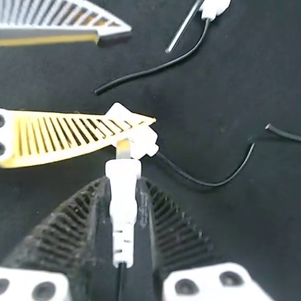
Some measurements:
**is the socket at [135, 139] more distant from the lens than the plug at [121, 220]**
Yes

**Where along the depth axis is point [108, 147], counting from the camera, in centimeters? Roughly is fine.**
Approximately 26 cm

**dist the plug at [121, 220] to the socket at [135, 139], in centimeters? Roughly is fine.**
Approximately 14 cm

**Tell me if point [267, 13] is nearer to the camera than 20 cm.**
No

